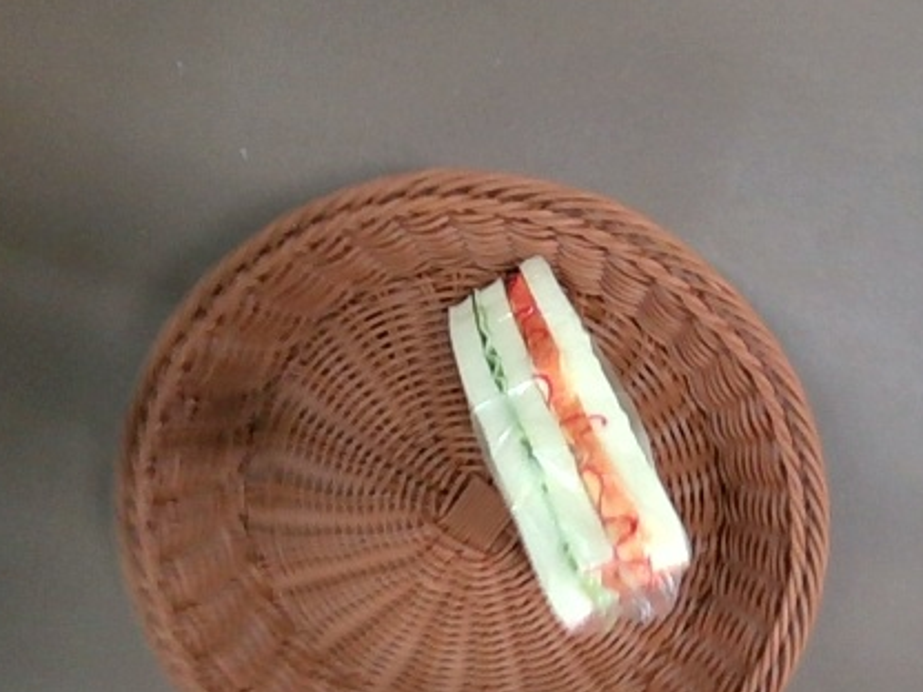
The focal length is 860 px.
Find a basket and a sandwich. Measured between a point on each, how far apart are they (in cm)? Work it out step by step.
Basket: at (289, 568), depth ≈ 39.5 cm
Sandwich: at (566, 444), depth ≈ 30.9 cm
Offset in the image plane ≈ 14.1 cm
Depth offset = 39.5 − 30.9 = 8.6 cm
Total distance = √(offset in the image plane² + depth offset²) = √(14.1² + 8.6²) = 16.5 cm
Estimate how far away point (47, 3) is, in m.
0.352
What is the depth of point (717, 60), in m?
0.360
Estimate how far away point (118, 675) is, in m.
0.420
